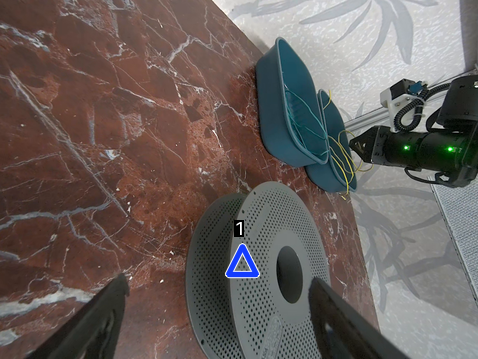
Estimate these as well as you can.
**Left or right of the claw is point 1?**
right

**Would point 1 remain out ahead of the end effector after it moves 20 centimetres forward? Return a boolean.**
false

